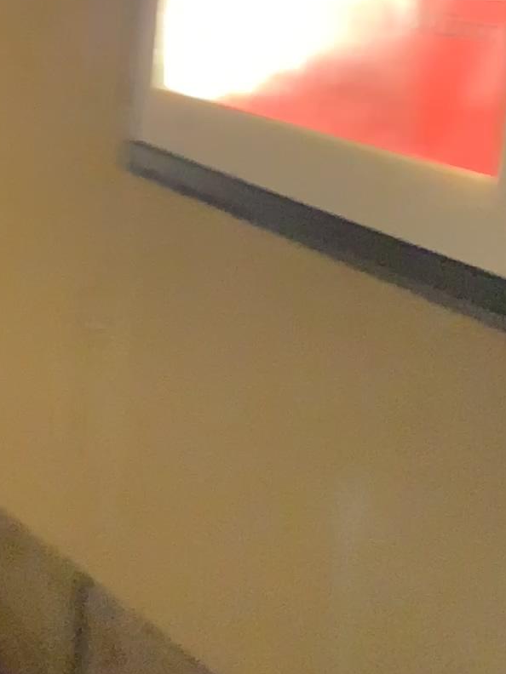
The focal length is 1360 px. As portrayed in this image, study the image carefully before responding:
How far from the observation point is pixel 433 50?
1.48 meters

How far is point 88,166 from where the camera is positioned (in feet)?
7.05

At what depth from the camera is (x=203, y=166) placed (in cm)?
170

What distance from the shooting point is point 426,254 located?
131cm

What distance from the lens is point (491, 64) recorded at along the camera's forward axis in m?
1.38

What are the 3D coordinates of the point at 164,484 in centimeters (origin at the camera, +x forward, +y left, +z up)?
(192, 12, -21)

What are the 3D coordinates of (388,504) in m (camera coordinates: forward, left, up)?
(1.44, -0.14, -0.18)

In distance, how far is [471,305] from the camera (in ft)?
4.19

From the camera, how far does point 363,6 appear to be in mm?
1597

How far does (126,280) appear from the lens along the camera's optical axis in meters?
2.02

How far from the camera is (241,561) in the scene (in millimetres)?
1739
